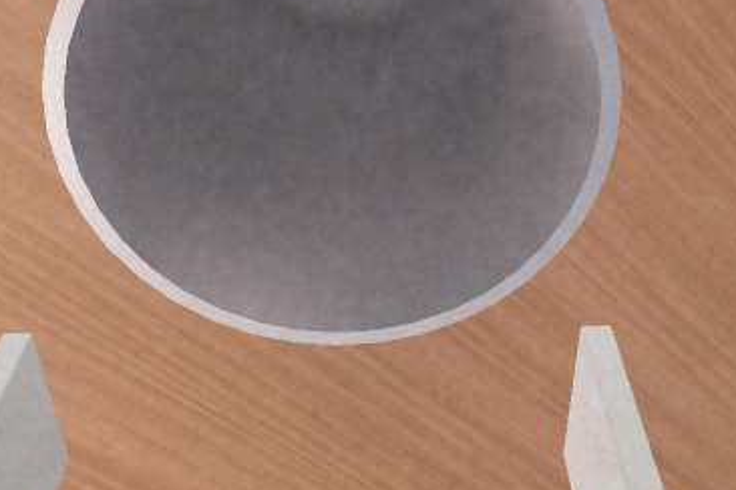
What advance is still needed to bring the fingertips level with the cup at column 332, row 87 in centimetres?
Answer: 11.8
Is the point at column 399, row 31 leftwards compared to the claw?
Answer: No.
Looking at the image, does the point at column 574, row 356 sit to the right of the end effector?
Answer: Yes.
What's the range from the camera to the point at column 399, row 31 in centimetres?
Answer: 23.1
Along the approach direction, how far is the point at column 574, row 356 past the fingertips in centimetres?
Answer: 15.3
